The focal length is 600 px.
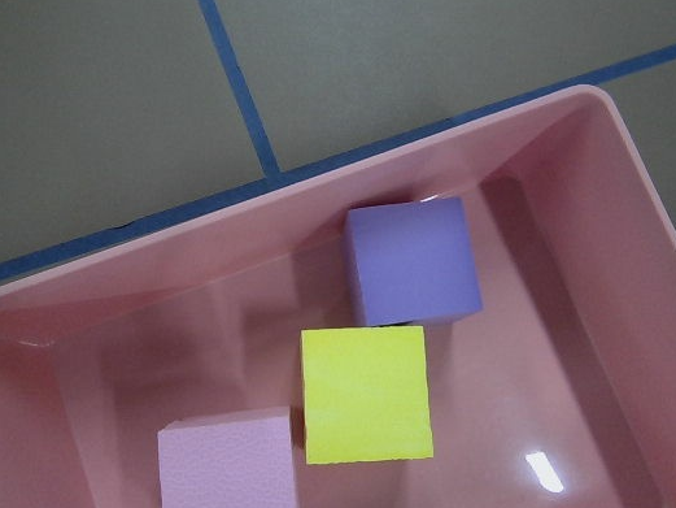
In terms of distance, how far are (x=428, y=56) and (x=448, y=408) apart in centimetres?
22.7

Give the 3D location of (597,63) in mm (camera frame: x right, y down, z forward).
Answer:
(177, -130, 412)

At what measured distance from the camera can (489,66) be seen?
404 millimetres

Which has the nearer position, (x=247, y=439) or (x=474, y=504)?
(x=247, y=439)

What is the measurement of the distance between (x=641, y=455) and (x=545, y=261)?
126mm

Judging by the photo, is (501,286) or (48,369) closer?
(48,369)

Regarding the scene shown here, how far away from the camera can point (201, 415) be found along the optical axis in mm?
345

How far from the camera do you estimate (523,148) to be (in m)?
0.343

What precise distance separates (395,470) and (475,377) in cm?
7.2

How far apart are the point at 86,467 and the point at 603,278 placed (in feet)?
1.009

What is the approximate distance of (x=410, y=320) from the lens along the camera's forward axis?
11.77 inches

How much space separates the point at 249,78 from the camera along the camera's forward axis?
38.8cm

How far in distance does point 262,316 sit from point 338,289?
0.157 ft

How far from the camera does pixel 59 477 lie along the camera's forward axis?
30.5 centimetres

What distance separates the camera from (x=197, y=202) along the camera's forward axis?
1.215 feet

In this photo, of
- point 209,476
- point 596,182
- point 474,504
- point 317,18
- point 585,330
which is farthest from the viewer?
point 317,18

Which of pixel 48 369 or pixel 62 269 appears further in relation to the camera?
pixel 48 369

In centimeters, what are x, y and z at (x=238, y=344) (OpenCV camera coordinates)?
(-5.9, 5.3, 35.3)

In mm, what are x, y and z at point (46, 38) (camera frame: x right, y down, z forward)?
(-187, -138, 380)

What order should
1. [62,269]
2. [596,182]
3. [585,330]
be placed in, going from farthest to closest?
[585,330], [596,182], [62,269]

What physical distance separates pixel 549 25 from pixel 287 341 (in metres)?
0.278

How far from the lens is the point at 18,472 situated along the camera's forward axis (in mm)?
272

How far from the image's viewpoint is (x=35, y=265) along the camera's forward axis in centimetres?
35.5
